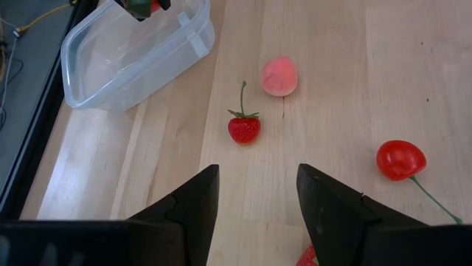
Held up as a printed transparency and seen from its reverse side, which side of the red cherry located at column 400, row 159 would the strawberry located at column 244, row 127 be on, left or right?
right
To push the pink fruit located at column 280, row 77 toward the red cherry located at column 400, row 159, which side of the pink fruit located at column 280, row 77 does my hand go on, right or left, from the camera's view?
left
